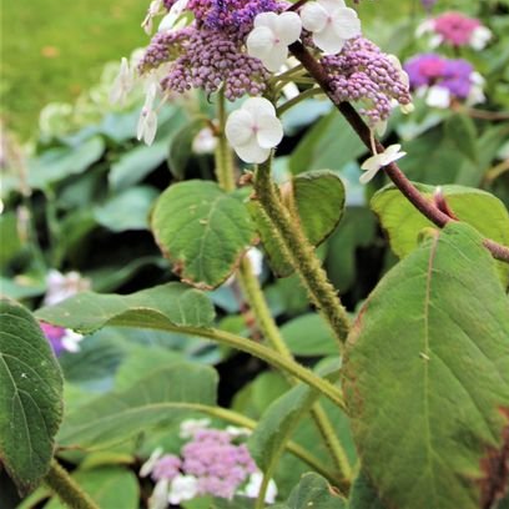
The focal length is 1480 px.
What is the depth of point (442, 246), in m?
0.66
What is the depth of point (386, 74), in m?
0.71
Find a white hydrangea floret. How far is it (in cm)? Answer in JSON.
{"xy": [253, 130], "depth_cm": 69.1}
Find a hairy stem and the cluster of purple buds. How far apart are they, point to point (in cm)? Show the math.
Hairy stem: pixel (302, 255), depth ~ 75.6 cm
Cluster of purple buds: pixel (261, 33), depth ~ 67.6 cm
Offset in the image plane ~ 11.3 cm
Depth offset = 75.6 - 67.6 = 8.0 cm
Straight-line distance = sqrt(offset in the image plane**2 + depth offset**2) = sqrt(11.3**2 + 8.0**2) = 13.8 cm
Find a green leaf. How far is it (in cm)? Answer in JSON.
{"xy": [134, 310], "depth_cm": 75.5}
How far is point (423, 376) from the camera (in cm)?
62.6
